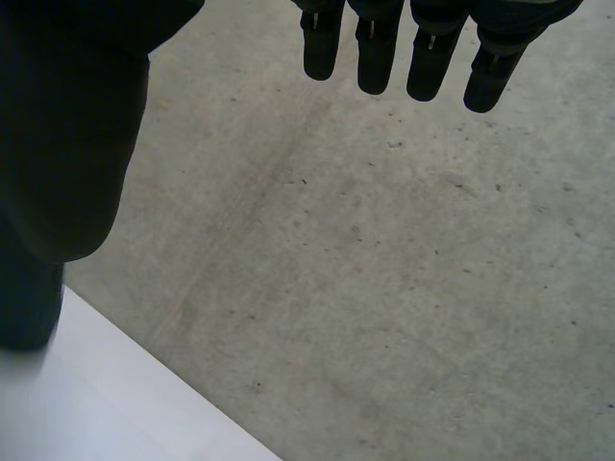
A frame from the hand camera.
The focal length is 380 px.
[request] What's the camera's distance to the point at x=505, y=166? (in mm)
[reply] Roughly 646mm from the viewpoint.
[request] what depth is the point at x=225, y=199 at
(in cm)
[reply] It's 71.7cm away.
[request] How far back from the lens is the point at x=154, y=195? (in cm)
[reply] Approximately 73.9cm.
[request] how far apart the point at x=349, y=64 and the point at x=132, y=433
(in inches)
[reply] Best guess: 27.1in.
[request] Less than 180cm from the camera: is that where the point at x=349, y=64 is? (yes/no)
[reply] Yes.
